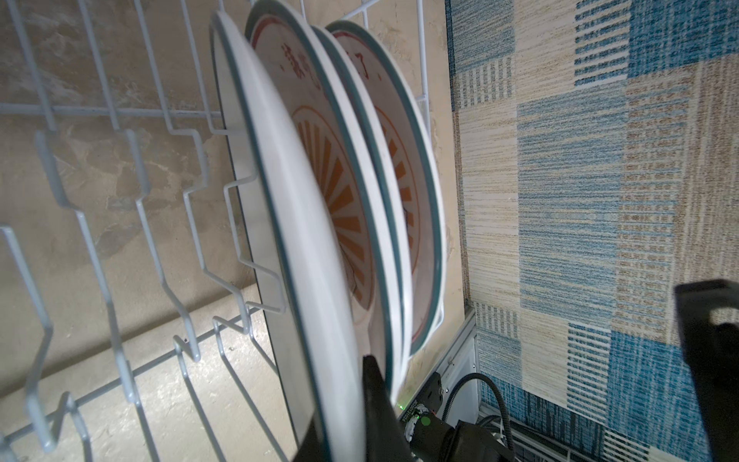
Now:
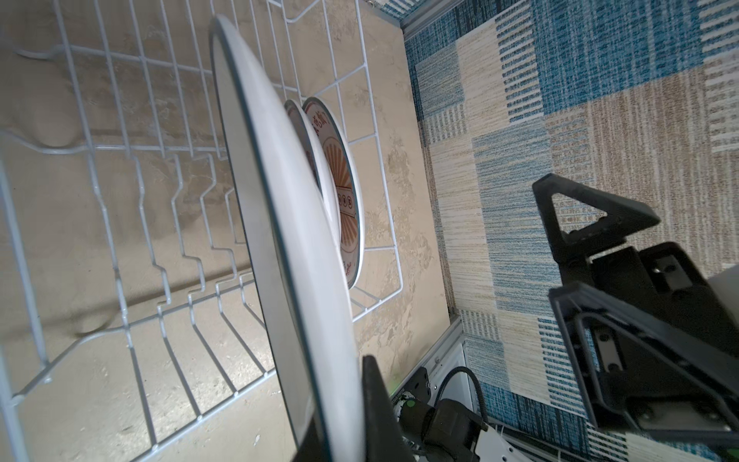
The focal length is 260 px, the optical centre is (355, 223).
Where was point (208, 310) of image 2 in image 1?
[166, 369]
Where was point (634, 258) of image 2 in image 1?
moved
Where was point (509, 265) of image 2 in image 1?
[543, 263]
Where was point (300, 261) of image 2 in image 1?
moved
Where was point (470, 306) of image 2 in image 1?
[488, 300]
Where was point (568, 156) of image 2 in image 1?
[651, 137]
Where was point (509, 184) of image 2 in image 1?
[560, 167]
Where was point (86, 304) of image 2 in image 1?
out of view
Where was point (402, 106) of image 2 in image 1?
[433, 56]
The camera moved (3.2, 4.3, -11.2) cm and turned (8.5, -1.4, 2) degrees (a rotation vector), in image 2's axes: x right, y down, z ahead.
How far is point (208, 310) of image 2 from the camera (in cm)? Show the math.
Match in image 1: (166, 369)
Lens distortion: small, but non-square pixels can throw off triangulation
Estimated depth ~ 29.0 cm
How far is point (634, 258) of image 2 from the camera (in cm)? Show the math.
Match in image 1: it moved, so can't triangulate
Estimated depth ~ 18.2 cm
